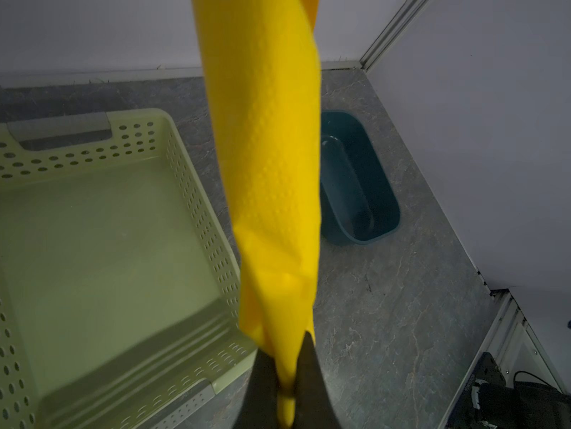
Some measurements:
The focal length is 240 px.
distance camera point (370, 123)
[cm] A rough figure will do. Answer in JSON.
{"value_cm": 63}

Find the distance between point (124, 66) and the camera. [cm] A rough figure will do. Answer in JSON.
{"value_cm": 38}

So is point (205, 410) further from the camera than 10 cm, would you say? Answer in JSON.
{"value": true}

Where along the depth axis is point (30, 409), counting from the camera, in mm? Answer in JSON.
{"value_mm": 211}

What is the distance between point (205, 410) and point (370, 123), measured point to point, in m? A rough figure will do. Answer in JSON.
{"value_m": 0.64}

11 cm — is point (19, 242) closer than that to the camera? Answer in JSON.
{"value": false}

